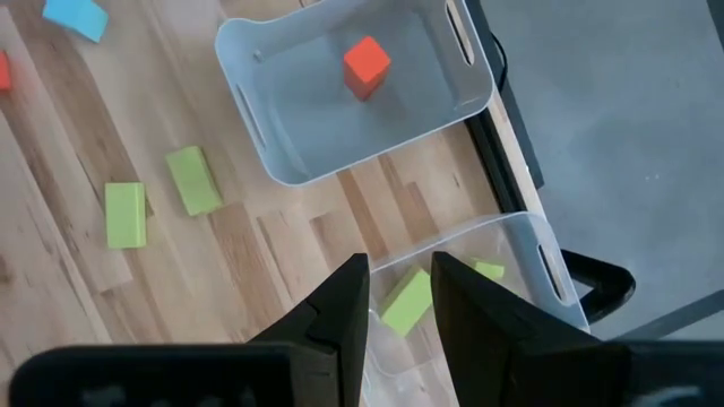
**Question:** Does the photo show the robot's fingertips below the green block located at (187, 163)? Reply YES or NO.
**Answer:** YES.

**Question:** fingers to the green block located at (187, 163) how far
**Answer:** About 12.2 inches.

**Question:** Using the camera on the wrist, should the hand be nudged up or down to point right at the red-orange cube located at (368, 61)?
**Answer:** Up.

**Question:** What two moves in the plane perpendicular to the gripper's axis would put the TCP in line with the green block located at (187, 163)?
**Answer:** Left by 7.3 inches; down by 1.2 inches.

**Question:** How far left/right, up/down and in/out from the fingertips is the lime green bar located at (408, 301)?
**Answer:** Right by 1.0 inches; down by 6.0 inches; forward by 7.8 inches.

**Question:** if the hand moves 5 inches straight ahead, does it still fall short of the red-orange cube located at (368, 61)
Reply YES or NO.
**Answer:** YES.

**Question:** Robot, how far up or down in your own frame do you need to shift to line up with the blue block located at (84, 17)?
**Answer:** Up by 3.9 inches.

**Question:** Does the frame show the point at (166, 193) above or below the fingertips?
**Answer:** Above.

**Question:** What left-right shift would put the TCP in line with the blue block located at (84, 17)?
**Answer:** Left by 10.6 inches.

